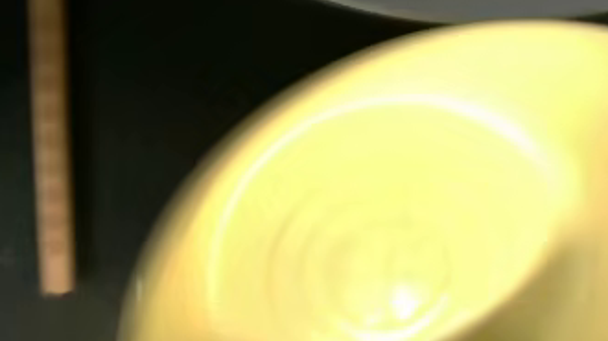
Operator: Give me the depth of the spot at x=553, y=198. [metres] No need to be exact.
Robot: around 0.15 metres
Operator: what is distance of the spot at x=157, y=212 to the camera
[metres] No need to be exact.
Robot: around 0.15 metres
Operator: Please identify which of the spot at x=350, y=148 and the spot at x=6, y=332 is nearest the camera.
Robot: the spot at x=350, y=148
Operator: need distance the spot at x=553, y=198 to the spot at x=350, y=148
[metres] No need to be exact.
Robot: around 0.05 metres
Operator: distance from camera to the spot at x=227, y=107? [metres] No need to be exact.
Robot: around 0.15 metres
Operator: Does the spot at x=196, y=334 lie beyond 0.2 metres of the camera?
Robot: no
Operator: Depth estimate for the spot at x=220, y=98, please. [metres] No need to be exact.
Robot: around 0.14 metres
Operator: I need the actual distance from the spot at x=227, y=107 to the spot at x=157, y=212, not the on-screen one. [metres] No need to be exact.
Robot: around 0.03 metres
